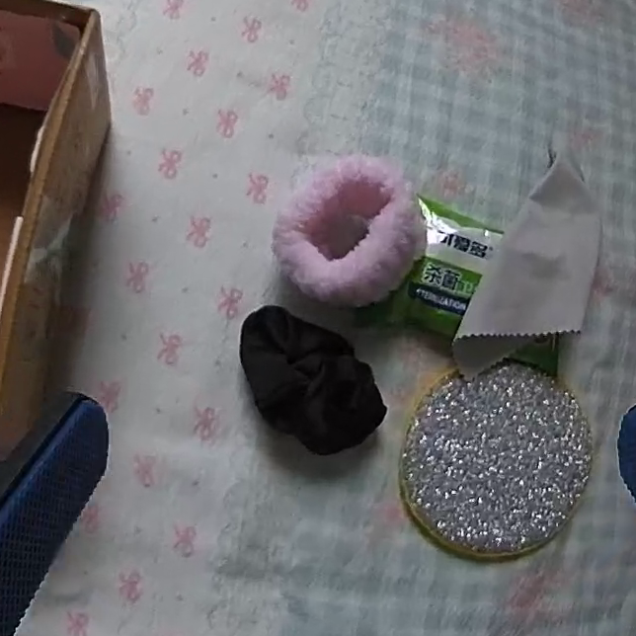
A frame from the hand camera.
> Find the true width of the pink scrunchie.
Around 7cm
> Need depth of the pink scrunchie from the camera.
Around 28cm
